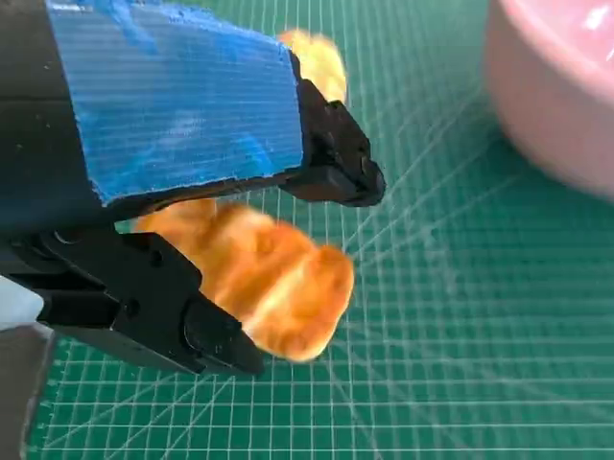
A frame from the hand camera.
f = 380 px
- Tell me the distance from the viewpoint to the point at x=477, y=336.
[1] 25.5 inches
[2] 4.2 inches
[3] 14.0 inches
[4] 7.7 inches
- 4
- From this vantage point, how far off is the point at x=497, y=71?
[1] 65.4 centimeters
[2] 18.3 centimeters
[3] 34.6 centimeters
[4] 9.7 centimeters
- 2
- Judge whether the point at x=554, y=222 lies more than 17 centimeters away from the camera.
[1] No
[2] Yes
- 2
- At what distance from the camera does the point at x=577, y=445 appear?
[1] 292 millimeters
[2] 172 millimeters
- 2
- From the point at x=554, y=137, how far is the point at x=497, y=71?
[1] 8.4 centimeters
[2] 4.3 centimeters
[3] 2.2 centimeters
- 2
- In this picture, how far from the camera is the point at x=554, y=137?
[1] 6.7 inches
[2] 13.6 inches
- 1
